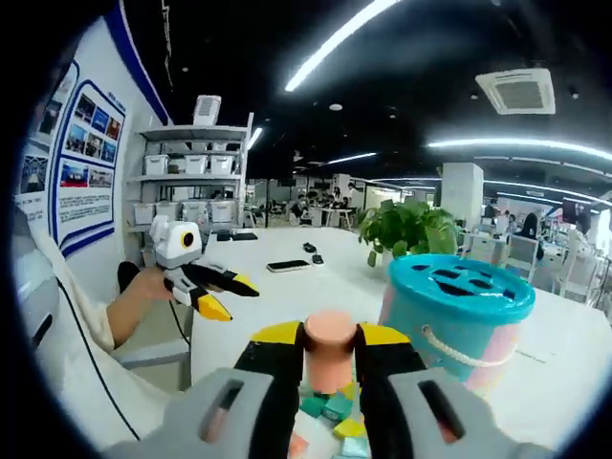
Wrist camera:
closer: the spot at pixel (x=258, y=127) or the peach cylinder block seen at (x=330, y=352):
peach cylinder block seen at (x=330, y=352)
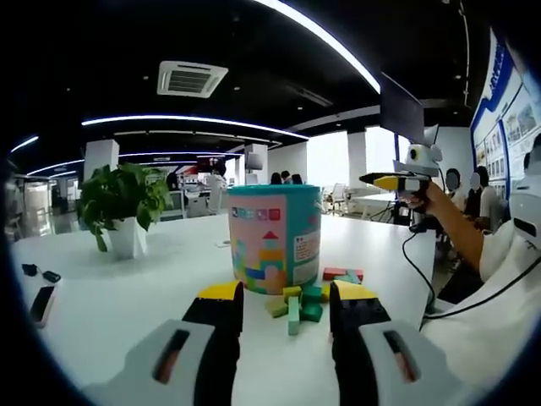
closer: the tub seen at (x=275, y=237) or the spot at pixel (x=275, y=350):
spot at pixel (x=275, y=350)
